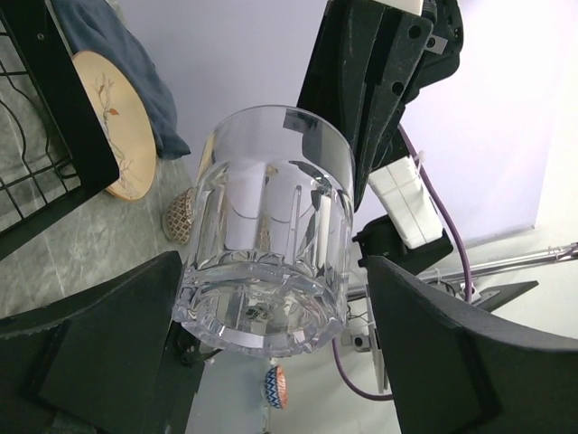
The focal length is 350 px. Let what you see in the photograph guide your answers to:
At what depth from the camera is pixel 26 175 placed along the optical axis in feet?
1.08

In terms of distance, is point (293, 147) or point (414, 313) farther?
point (293, 147)

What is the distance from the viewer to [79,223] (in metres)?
0.42

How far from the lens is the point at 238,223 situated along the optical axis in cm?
12.5

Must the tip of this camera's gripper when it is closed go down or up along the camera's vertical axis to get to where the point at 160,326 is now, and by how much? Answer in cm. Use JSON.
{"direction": "down", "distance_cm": 2.1}

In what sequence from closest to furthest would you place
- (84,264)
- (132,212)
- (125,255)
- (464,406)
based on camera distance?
(464,406), (84,264), (125,255), (132,212)

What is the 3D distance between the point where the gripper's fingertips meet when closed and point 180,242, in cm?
50.9

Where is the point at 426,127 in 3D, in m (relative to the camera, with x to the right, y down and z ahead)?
(0.313, -0.207, 0.792)

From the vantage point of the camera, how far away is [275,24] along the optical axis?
693 millimetres

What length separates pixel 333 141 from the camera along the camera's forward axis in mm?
164

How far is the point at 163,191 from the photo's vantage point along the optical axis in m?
0.66

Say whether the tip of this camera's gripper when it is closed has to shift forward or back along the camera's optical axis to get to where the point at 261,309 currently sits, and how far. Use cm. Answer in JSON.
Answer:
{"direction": "back", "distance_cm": 2.3}

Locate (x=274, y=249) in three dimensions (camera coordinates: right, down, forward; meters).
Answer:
(-0.005, 0.010, 0.118)

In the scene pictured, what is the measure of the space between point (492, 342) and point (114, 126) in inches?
22.27

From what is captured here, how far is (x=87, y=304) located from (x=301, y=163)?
8.9 centimetres

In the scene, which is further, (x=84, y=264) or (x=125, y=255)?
(x=125, y=255)

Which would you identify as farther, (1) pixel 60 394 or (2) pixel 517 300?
(2) pixel 517 300

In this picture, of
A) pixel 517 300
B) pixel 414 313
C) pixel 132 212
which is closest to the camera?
pixel 414 313

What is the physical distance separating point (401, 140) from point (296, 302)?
0.900 ft

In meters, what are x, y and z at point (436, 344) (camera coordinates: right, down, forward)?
(0.034, 0.029, 0.081)

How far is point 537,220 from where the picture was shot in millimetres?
929

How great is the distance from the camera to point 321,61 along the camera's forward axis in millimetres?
228

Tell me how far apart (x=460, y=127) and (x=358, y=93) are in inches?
27.47

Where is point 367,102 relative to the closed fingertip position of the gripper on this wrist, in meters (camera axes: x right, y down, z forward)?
(0.053, -0.086, 0.059)

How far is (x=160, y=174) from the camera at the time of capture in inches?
26.19

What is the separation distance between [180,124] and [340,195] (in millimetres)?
718

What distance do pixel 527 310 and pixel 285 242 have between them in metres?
1.20
